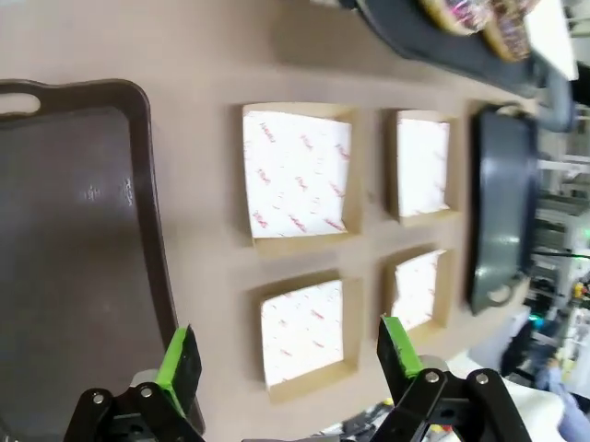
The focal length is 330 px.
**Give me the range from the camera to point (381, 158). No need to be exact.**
Around 40 centimeters

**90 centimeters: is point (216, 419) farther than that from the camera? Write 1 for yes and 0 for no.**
0

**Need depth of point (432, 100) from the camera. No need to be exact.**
Around 43 centimeters

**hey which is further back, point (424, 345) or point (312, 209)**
Point (424, 345)

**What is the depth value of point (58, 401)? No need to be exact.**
Around 26 centimeters

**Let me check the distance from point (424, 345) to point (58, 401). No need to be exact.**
Around 55 centimeters

